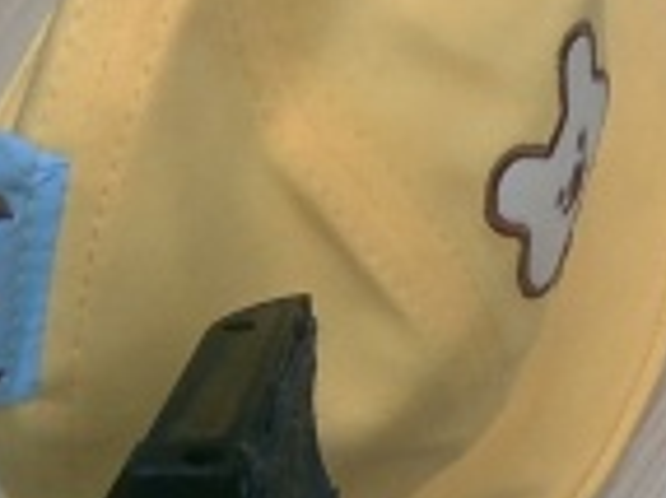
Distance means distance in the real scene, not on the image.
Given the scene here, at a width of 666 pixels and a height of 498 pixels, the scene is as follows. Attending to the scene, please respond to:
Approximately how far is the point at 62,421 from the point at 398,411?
0.053 m

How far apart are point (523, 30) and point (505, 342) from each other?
54mm

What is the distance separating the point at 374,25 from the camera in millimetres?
164

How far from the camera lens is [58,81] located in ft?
0.470

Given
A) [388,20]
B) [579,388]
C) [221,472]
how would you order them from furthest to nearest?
1. [579,388]
2. [388,20]
3. [221,472]

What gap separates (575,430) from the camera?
0.224 meters

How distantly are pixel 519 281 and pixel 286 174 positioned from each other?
0.157ft

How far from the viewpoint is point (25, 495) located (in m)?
0.172

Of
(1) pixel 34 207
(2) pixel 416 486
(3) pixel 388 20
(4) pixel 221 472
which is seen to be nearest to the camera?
(4) pixel 221 472

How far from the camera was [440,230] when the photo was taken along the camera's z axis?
163 millimetres

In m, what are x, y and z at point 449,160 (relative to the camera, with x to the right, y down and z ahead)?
(0.019, -0.014, 0.163)

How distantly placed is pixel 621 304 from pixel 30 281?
0.464ft

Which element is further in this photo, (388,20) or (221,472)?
(388,20)

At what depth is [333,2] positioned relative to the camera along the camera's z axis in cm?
16.1

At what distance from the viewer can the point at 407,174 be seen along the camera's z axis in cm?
16.2

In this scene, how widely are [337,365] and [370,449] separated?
17mm

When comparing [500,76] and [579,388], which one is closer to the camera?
[500,76]

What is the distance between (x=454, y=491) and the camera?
0.691ft

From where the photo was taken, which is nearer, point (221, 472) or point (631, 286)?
point (221, 472)

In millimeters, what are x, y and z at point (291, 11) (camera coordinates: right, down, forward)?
(-6, -35, 158)

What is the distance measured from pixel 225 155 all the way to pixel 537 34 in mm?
56

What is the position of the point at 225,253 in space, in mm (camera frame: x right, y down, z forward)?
(-16, 1, 154)

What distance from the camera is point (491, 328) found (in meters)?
0.173
